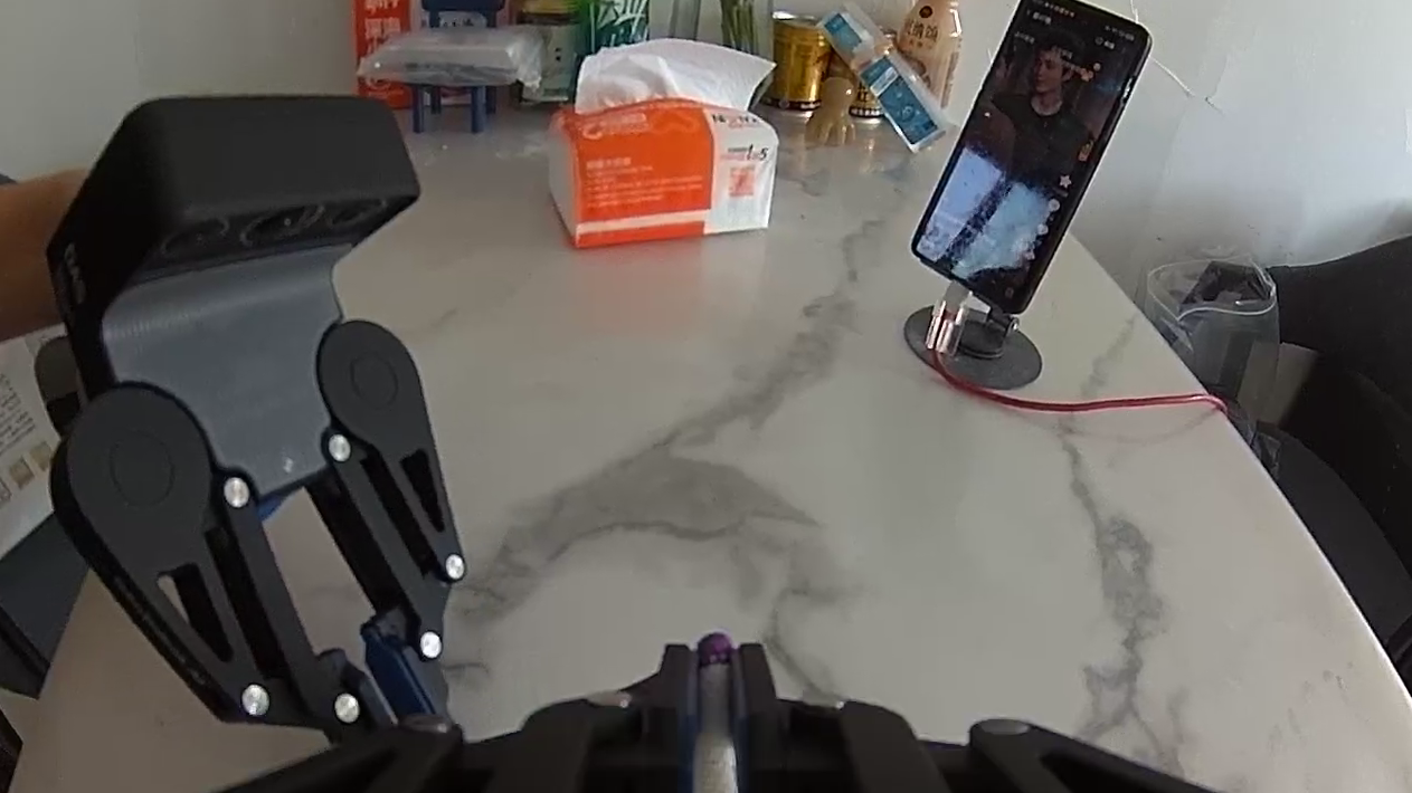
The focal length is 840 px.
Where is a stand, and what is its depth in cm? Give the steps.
Position in the image: (1008, 359)
Endpoints: (911, 314), (1040, 372)
Size in the image = √((1040 - 911)² + (372 - 314)²) = 141 px
Actual size ≈ 8.4 cm
Distance from the camera = focal length · actual size / size in the image = 840 · 8.4 / 141 = 50.0 cm
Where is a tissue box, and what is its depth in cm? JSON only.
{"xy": [662, 172], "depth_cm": 48.8}
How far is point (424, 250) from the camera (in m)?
0.492
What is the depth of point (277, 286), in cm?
20.9
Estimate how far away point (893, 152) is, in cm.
69.8
